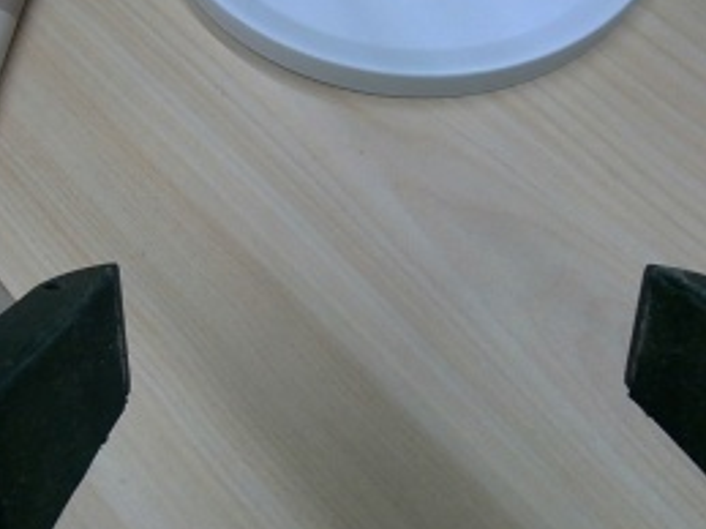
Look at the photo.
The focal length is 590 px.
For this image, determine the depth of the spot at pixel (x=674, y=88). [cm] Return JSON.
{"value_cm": 22.2}

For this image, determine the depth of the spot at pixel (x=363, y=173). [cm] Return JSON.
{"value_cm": 20.5}

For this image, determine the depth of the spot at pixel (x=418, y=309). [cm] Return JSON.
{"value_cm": 19.1}

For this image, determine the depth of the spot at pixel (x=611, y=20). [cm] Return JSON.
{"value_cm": 21.9}

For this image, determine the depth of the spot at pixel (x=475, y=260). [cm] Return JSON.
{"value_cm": 19.7}

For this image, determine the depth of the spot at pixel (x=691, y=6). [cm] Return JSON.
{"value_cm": 23.4}

